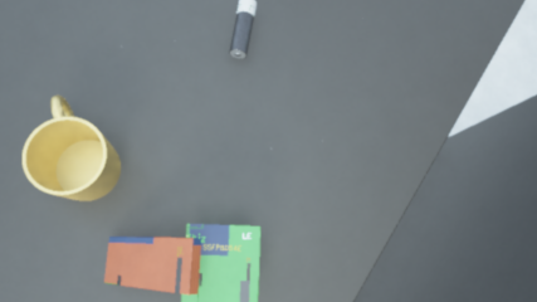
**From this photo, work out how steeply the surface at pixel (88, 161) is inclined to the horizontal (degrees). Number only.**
0

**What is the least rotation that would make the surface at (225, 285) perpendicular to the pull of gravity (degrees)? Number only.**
0

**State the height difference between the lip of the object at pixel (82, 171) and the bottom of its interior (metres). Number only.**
0.06

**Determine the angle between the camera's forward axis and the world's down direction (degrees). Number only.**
16

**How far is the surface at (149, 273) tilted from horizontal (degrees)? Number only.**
42

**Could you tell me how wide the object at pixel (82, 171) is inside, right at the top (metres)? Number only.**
0.07

